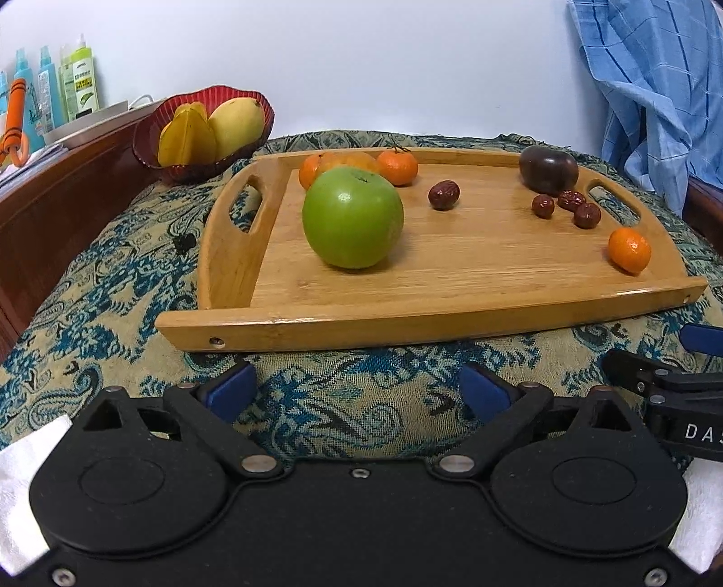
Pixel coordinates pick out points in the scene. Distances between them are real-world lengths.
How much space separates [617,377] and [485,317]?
3.44 inches

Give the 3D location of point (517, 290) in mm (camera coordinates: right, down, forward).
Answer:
(96, 3, 191)

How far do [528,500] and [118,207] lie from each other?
57.0 centimetres

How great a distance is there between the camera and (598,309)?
6.39 inches

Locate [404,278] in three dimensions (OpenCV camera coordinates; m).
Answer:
(0.027, -0.004, 0.202)

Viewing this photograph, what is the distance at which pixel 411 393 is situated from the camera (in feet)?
0.496

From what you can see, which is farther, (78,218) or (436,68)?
(436,68)

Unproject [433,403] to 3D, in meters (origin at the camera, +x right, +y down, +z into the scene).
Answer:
(0.034, 0.055, 0.147)

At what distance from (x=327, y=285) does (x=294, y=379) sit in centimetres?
6.2

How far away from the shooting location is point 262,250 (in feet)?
0.742

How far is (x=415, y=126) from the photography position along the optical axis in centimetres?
64.7

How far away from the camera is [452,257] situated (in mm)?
218

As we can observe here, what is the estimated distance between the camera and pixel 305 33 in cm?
51.8

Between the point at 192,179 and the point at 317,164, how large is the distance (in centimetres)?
22.7

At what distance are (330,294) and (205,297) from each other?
0.070 m

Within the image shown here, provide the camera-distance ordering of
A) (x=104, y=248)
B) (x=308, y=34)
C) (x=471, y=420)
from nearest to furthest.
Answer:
(x=471, y=420)
(x=104, y=248)
(x=308, y=34)

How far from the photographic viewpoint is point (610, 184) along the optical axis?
0.269 metres

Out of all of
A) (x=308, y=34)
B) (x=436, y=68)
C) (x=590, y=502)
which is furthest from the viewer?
(x=436, y=68)

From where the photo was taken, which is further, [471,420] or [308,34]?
[308,34]

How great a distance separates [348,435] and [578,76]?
868 millimetres

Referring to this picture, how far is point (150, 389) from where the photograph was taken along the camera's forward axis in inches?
5.97

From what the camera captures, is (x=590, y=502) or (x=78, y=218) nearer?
(x=590, y=502)

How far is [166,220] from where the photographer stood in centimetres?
31.0
